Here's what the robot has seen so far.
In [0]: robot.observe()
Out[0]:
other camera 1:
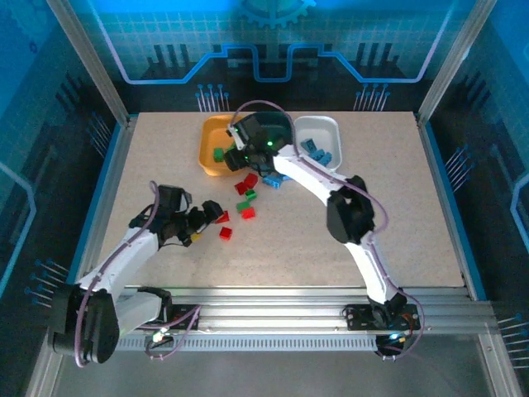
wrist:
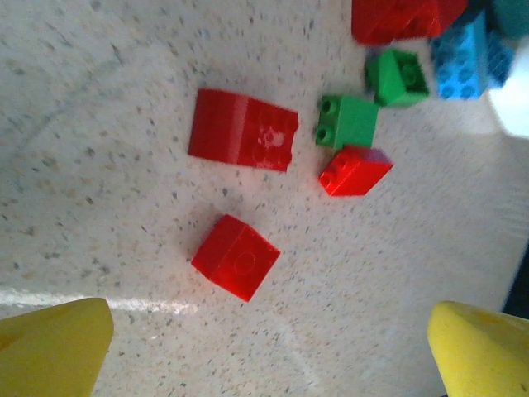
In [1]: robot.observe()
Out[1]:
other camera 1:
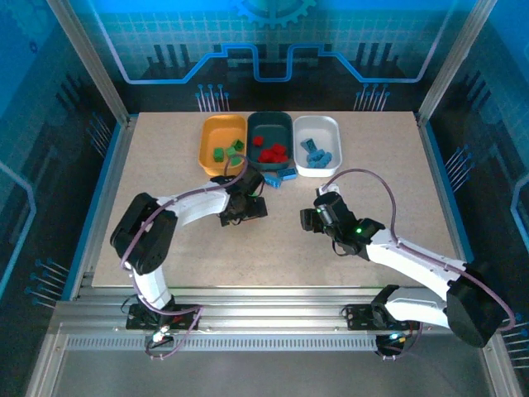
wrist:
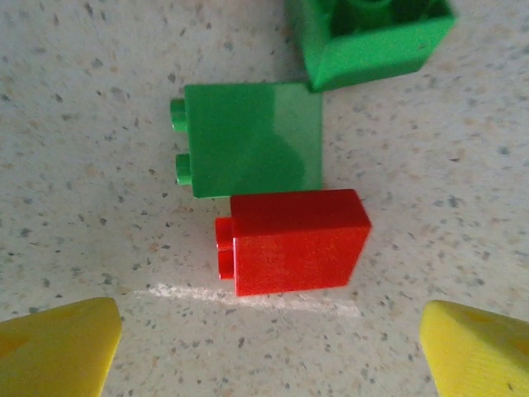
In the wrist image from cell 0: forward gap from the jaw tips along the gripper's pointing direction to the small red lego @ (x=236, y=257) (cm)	5.8
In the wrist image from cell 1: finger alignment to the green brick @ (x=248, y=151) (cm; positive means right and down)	(-0.6, -4.3)
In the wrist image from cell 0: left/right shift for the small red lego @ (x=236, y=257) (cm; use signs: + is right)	-1.6
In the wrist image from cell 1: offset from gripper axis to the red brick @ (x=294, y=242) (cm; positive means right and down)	(0.7, -2.2)
